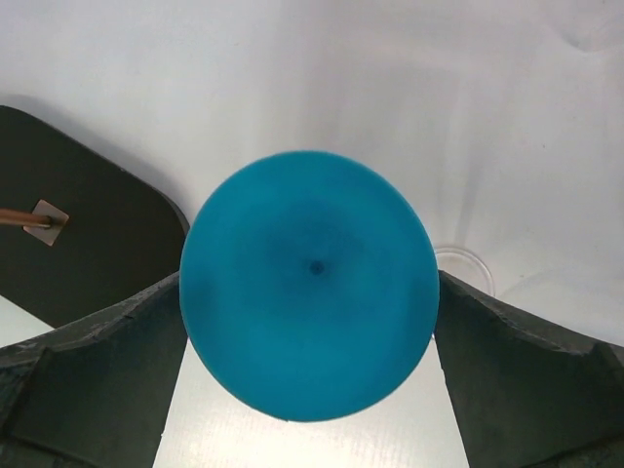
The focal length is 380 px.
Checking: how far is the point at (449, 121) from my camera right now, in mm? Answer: Approximately 292 millimetres.
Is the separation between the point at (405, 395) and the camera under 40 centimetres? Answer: Yes
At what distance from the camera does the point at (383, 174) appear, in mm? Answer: Looks like 289 millimetres.
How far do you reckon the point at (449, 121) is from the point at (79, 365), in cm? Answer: They're about 28.7 centimetres apart.
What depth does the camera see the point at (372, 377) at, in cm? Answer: That's 11.7 centimetres.
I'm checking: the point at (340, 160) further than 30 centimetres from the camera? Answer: No
